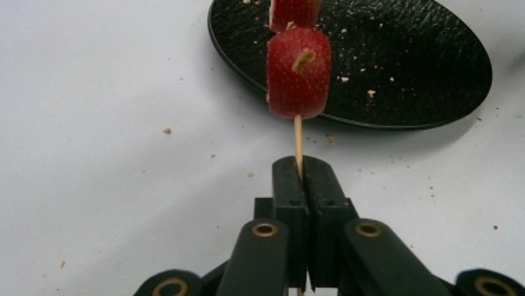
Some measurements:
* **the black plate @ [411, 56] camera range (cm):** 23.1
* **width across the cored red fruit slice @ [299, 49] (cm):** 1.8
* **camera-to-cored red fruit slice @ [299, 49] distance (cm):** 8.2
